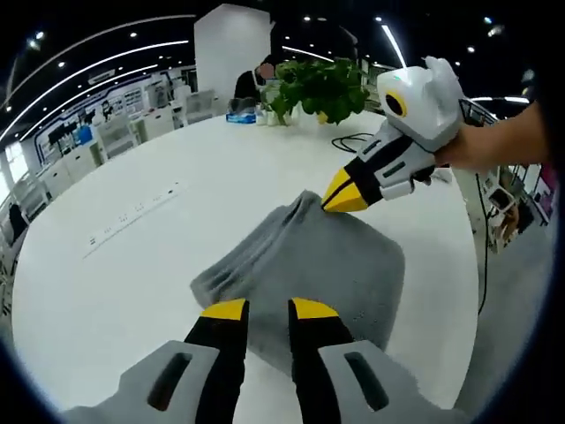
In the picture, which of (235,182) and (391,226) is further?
(235,182)

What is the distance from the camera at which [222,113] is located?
90.06 inches

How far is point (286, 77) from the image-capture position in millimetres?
525

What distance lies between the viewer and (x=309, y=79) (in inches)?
18.21

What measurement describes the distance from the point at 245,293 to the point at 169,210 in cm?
23.2

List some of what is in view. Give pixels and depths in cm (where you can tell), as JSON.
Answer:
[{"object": "blue box", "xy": [240, 111], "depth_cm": 71.8}, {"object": "grey towel", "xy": [327, 266]}, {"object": "socket strip", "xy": [132, 216], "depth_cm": 28.4}, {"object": "round white table", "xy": [132, 291], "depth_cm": 17.4}, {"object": "black cable", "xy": [353, 140]}, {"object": "potted plant", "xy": [323, 84], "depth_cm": 46.3}]

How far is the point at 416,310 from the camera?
0.160 meters

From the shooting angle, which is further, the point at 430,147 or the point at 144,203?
the point at 144,203

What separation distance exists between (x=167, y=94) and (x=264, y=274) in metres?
3.342

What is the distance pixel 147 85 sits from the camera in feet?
10.403

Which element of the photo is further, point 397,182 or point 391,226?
point 391,226

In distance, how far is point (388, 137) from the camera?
17.3 centimetres

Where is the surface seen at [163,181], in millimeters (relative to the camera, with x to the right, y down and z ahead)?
(-273, -82, 381)

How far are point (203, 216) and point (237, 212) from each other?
0.057m

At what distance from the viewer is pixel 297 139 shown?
576mm

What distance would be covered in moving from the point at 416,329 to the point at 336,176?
210 mm

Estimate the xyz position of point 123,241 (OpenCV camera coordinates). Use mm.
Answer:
(-265, 43, 236)

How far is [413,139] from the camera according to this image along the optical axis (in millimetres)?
141
